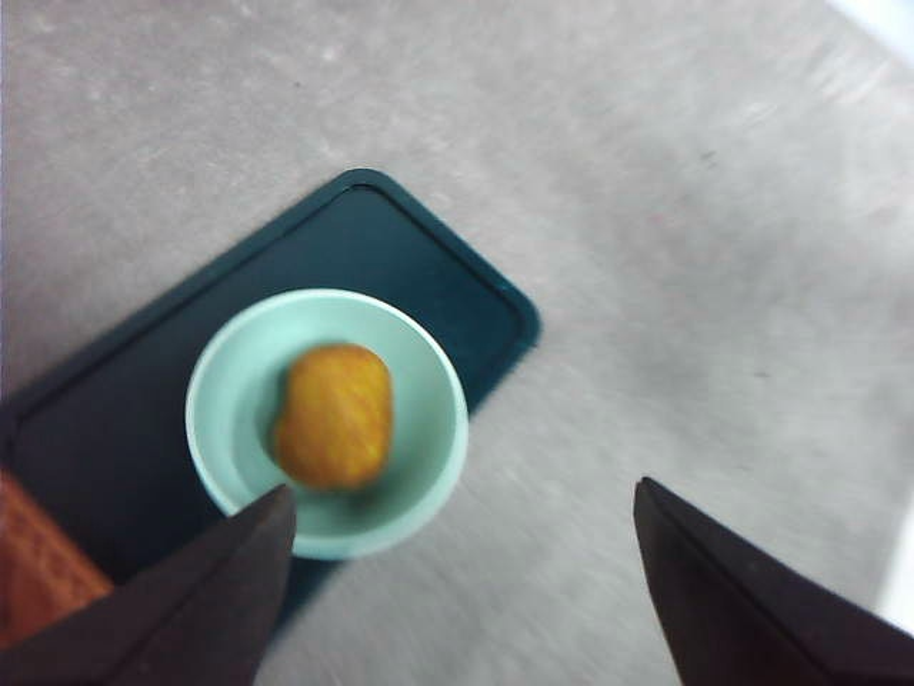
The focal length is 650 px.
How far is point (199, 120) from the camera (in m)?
0.411
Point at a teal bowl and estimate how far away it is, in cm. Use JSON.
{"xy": [229, 375], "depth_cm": 30.5}
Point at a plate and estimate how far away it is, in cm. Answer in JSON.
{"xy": [424, 479], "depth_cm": 30.4}
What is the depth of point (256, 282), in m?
0.370
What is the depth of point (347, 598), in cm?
31.3
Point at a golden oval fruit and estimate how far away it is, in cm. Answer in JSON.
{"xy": [332, 413], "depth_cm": 30.2}
